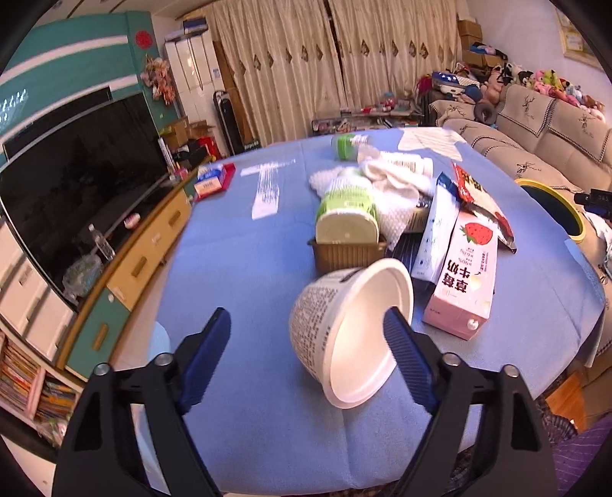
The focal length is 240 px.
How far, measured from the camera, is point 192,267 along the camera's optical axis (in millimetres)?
276

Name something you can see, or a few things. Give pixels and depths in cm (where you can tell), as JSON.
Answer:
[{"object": "tipped instant-noodle cup", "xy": [346, 333]}, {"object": "strawberry milk carton", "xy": [465, 275], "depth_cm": 15.6}]

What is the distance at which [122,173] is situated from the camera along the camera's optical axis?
1.284 m

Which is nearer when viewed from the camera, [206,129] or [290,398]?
[290,398]

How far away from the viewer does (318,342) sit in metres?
0.106

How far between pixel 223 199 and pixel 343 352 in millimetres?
345

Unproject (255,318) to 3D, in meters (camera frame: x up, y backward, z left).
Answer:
(-0.061, -0.209, 0.045)

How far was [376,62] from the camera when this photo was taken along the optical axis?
1.983 m

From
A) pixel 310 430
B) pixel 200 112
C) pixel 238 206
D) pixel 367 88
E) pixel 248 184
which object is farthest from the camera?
pixel 367 88

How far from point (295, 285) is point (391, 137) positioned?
1.420 ft

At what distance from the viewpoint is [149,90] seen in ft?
4.857

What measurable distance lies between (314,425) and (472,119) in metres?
2.409

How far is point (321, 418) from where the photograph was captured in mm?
135

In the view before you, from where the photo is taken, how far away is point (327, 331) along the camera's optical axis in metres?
0.104

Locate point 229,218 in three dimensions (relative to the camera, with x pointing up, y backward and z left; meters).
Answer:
(0.051, -0.346, 0.114)

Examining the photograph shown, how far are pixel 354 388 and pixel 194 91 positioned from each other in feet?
8.937

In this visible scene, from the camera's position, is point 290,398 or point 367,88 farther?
point 367,88

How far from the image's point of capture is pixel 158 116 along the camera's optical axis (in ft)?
5.605
